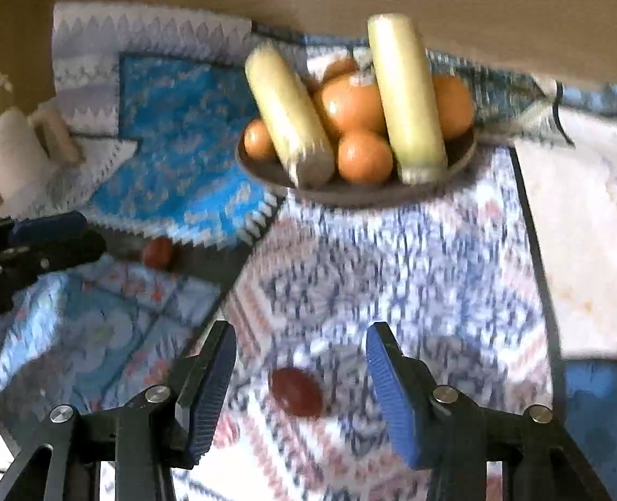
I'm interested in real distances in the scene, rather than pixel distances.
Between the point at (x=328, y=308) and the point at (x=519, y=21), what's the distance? 35cm
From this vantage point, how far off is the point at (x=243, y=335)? 16cm
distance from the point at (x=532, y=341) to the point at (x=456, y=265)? 6cm
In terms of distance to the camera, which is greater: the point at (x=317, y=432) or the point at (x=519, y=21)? The point at (x=519, y=21)
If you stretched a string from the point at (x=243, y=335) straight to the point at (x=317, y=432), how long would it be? 6cm
